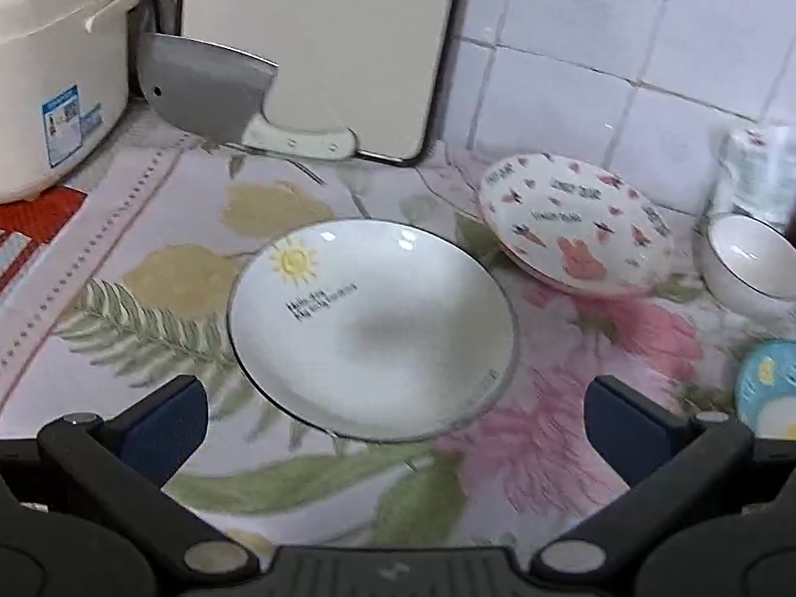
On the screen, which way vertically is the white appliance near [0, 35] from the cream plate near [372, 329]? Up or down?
up
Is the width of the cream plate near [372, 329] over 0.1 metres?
yes
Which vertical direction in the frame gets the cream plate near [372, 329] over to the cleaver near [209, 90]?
up
